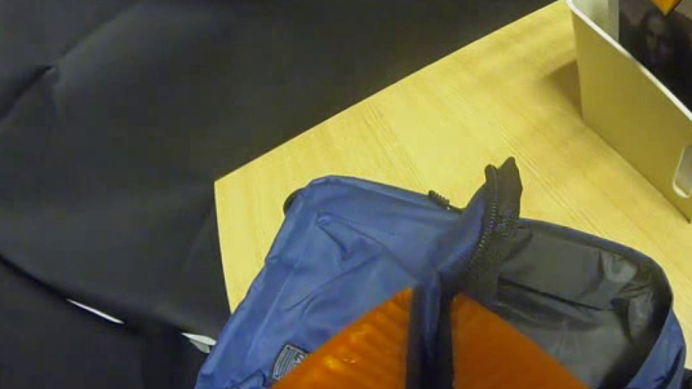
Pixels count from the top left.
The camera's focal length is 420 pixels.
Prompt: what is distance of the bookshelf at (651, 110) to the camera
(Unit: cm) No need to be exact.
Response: 30 cm

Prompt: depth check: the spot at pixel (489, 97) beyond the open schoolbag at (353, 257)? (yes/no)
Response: Yes

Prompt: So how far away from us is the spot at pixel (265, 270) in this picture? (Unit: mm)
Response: 399 mm

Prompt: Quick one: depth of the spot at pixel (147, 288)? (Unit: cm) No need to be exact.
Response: 65 cm

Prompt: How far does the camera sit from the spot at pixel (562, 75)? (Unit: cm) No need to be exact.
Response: 50 cm

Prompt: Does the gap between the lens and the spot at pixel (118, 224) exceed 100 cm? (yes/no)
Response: No

